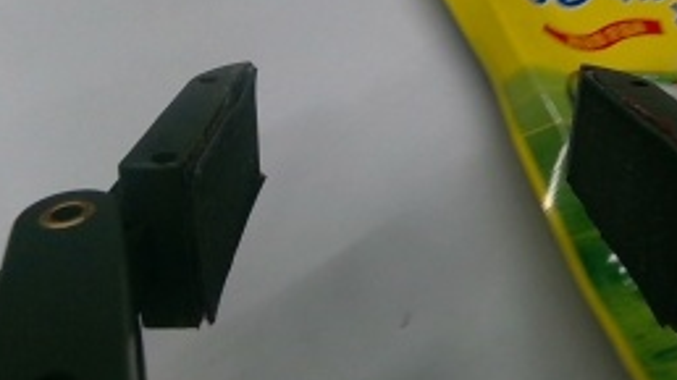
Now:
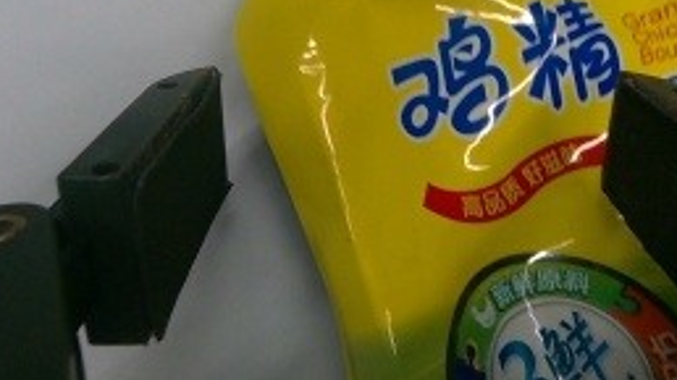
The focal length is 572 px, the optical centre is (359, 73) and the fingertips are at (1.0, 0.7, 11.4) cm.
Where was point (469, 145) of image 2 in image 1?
[569, 12]
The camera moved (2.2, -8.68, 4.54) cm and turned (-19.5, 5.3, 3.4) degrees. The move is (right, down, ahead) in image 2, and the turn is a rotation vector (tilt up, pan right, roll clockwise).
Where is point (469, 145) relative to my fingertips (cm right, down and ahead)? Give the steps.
In image 1: (569, 12)
Lens distortion: small
Without the rotation = (569, 12) rotated by (19.5, -5.3, -3.4) degrees = (518, -208)
Parallax in y = -208 − 145 = -353 px
Pixels from centre = -208 − 73 = -281 px
Depth = (focal length × move down − pixels from centre × move ahead) ÷ parallax = (572 × (-8.68) − (-281) × 4.54) ÷ (-353) = (-4964.96 − (-1275.74)) ÷ (-353) = -3689.22 ÷ (-353) = 10.5 cm
Right of the camera = (x − centre x) × depth ÷ focal length = (469 − 359) × 10.5 ÷ 572 = 2.0 cm
Down from the camera = (y − centre y) × depth ÷ focal length = (145 − 73) × 10.5 ÷ 572 = 1.3 cm
From the fingertips = (right, down, depth) − fingertips = (2.0, 1.3, 10.5) − (1.0, 0.7, 11.4) = (1.0, 0.6, -0.9) cm
Is that point where the fingertips would close? yes
